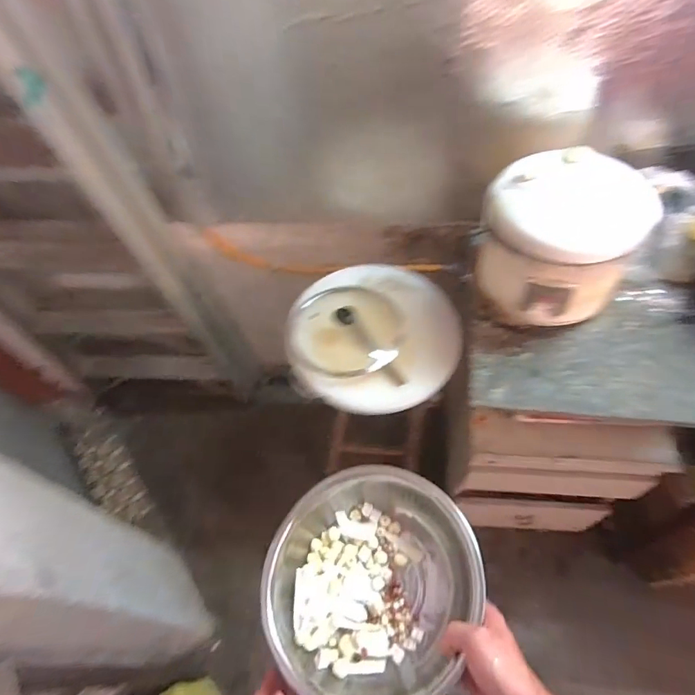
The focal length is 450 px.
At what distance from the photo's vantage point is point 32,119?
77.6cm

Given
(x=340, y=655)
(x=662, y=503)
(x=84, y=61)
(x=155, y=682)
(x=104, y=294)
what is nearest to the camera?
(x=340, y=655)

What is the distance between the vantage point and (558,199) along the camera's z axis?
0.729m

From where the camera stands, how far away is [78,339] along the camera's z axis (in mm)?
1585

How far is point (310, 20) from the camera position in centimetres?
87.6

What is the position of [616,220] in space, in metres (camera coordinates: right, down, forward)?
(0.447, -0.212, 0.710)

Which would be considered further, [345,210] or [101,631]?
[345,210]

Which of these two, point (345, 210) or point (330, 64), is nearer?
point (330, 64)

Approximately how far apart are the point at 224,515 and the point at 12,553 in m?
1.064

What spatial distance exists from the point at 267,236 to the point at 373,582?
97.6 centimetres

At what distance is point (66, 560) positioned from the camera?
2.512ft

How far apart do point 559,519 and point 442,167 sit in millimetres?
1034

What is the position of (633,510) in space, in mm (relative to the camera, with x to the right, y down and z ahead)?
(864, 488, 1306)

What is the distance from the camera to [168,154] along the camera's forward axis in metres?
1.030

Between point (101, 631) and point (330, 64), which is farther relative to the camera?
point (330, 64)

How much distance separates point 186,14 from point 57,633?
41.68 inches

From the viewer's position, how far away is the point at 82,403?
1.735m

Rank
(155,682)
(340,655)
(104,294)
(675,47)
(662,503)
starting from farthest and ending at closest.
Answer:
(104,294) → (662,503) → (155,682) → (675,47) → (340,655)

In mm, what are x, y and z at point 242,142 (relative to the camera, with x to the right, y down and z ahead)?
(-245, -489, 1067)

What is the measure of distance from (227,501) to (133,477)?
1.070ft

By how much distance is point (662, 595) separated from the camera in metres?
1.284

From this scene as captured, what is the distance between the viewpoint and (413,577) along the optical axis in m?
0.561

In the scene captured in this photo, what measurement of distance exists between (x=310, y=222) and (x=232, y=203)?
21.1 centimetres
